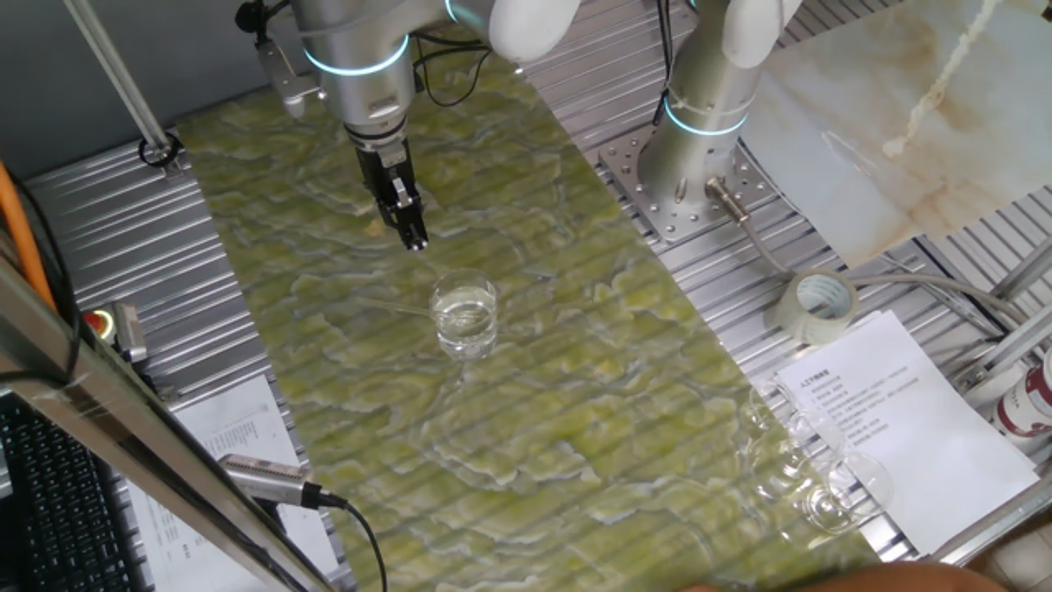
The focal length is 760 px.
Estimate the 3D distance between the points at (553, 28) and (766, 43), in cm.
42.9
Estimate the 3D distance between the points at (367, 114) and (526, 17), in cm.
20.5
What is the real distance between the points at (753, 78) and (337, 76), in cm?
59.0
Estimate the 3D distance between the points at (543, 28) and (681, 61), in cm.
43.9
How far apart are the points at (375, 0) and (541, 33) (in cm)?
14.7
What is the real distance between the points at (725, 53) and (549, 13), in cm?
40.3
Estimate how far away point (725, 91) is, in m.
1.041
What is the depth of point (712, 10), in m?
0.942
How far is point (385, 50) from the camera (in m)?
0.708
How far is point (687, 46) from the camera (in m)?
1.031
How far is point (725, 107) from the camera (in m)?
1.069
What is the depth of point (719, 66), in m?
1.006
